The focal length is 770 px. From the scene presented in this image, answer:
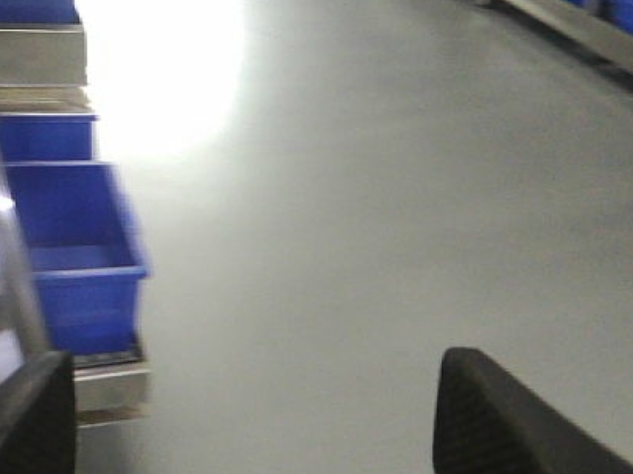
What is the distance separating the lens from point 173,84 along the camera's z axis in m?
2.567

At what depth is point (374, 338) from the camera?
159.9 centimetres

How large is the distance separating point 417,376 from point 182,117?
4.042 feet

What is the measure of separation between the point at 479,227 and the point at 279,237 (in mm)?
491

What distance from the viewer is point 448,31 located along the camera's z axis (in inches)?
116.84

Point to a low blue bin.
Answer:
(62, 247)

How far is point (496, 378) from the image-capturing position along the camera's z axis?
4.26 inches

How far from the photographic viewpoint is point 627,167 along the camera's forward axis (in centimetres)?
218.3

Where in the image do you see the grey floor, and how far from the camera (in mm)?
(381, 224), 1927 mm

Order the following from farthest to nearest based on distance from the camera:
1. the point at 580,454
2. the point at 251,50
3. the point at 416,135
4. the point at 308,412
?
the point at 251,50 > the point at 416,135 > the point at 308,412 > the point at 580,454

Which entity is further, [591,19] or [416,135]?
[591,19]

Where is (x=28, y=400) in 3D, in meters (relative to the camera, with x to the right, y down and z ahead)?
(-0.037, 0.021, 0.096)

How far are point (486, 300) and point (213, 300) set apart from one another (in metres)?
0.588

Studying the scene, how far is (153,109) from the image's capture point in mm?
2417

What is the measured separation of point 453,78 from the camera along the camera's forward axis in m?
2.633

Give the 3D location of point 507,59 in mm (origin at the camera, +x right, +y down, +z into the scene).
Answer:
(665, -623, 2758)

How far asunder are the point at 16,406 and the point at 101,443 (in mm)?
1348

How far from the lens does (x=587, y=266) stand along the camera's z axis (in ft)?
5.966

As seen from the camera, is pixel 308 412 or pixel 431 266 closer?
pixel 308 412
